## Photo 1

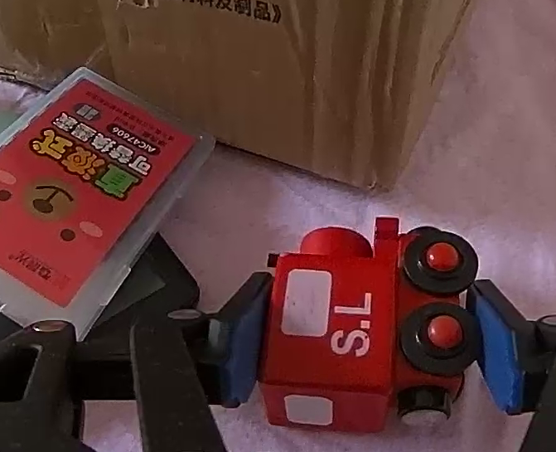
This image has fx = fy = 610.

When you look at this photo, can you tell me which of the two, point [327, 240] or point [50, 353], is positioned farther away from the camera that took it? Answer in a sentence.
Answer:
Point [327, 240] sits farther back.
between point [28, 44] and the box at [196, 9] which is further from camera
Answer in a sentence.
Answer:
Point [28, 44] is more distant.
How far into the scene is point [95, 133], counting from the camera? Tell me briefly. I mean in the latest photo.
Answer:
About 0.177 metres from the camera.
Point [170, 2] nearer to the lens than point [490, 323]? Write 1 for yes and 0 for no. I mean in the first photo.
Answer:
0
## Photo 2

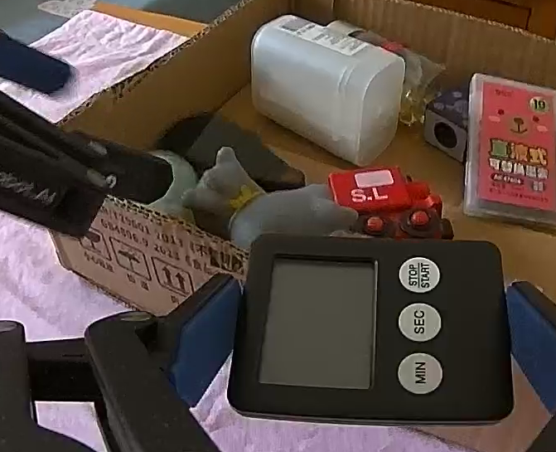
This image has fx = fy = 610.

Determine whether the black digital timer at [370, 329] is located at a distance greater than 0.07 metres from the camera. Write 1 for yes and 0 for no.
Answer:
1
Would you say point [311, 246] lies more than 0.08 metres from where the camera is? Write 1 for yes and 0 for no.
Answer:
1
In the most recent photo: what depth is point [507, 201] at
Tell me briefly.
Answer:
0.301 metres or so.
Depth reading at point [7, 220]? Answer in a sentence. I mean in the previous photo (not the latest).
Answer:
It's roughly 0.150 metres from the lens.
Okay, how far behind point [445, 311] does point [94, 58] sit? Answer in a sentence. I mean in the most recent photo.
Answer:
Point [94, 58] sits 0.336 metres further back.
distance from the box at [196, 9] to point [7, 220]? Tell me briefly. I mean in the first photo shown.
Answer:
Straight line: 0.075 metres.
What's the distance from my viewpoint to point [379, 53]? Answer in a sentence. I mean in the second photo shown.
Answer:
I'd estimate 0.320 metres.
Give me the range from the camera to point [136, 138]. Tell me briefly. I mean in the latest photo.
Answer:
About 0.330 metres from the camera.
